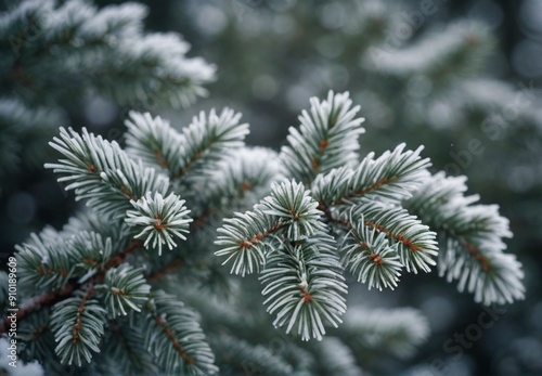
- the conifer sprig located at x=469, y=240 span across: 0.045 m
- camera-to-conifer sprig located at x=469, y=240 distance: 0.409 m
